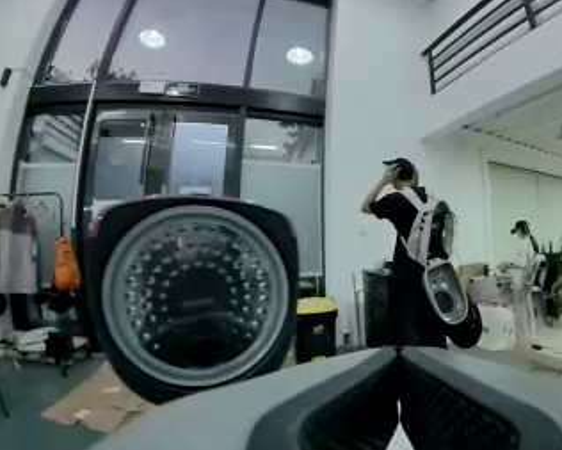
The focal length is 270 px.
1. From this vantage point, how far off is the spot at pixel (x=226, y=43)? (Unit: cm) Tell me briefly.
The spot at pixel (x=226, y=43) has a depth from the camera of 291.3 cm.
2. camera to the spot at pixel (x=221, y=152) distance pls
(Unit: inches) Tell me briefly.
The range from the camera to the spot at pixel (x=221, y=152) is 113.3 in.
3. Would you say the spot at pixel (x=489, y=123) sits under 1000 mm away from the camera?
no
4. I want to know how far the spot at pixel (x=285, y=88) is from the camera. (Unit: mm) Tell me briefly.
In this image, the depth of the spot at pixel (x=285, y=88) is roughly 2975 mm.
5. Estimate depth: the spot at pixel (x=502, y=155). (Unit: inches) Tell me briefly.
The depth of the spot at pixel (x=502, y=155) is 115.7 in.
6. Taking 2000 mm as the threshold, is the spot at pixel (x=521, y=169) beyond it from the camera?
yes
